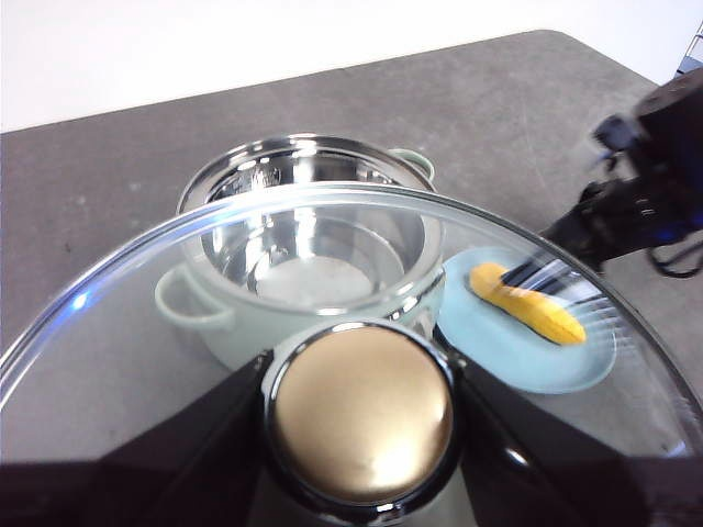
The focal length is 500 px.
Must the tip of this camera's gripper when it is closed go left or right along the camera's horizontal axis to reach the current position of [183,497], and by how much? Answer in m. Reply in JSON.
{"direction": "left", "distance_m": 0.027}

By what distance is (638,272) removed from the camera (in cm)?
60.6

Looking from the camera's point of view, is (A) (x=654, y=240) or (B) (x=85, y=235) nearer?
(A) (x=654, y=240)

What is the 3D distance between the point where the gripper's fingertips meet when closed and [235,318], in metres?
0.197

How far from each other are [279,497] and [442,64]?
3.204 ft

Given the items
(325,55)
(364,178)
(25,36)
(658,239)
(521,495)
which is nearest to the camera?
(521,495)

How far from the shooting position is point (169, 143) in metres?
0.727

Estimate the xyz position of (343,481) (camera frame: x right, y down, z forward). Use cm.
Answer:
(-0.3, 3.9, 8.9)

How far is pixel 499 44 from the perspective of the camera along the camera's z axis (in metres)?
1.034

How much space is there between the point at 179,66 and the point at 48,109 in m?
0.198

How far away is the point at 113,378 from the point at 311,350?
412mm

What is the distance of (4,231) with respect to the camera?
23.26 inches

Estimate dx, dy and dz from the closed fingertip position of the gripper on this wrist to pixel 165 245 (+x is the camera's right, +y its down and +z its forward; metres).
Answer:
(-0.072, -0.034, 0.053)

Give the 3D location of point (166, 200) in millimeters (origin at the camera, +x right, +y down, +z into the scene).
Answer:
(-248, -82, 642)

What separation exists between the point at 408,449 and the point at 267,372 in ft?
0.124

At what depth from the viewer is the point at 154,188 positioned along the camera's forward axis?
65.8cm

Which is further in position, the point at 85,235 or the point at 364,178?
the point at 85,235

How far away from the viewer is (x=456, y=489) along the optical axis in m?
0.237

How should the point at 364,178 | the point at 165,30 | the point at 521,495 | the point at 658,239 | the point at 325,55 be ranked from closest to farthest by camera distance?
the point at 521,495
the point at 658,239
the point at 364,178
the point at 165,30
the point at 325,55

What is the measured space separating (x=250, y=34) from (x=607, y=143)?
1.995ft

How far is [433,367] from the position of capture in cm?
10.4

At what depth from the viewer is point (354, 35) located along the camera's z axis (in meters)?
0.898

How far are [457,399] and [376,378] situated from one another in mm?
21

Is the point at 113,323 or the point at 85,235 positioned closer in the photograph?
the point at 113,323

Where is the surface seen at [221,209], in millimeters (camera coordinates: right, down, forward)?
(-54, -21, 194)

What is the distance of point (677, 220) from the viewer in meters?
0.392

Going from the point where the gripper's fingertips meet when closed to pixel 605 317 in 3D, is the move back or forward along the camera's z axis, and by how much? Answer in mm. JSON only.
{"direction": "forward", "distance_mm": 38}
